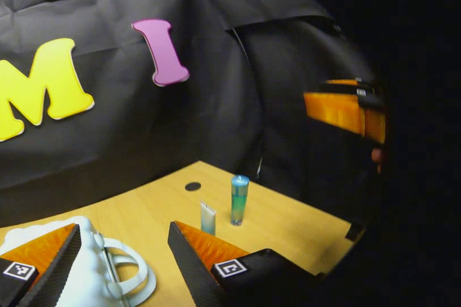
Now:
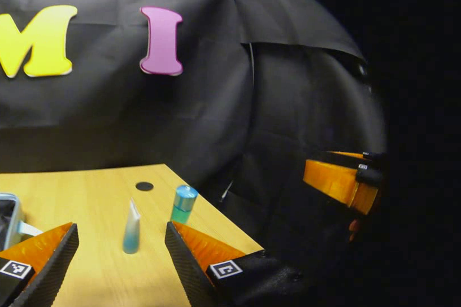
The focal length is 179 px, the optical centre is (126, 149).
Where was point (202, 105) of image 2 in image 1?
[216, 100]
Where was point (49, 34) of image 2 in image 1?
[58, 73]
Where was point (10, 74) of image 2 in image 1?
[36, 121]
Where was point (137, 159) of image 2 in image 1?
[176, 165]
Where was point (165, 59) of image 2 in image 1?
[172, 68]
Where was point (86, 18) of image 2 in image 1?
[84, 47]
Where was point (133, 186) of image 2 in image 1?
[183, 189]
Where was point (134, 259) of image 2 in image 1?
hidden
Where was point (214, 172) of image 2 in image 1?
[245, 154]
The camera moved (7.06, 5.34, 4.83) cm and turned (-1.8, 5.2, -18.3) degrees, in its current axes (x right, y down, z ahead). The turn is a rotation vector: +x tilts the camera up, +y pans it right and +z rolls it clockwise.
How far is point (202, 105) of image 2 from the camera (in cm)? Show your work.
Match in image 1: (216, 100)
Lens distortion: too large to triangulate
Depth by eye ~ 58.3 cm
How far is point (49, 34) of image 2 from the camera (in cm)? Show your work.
Match in image 1: (58, 73)
Lens distortion: too large to triangulate
Depth by eye ~ 39.1 cm
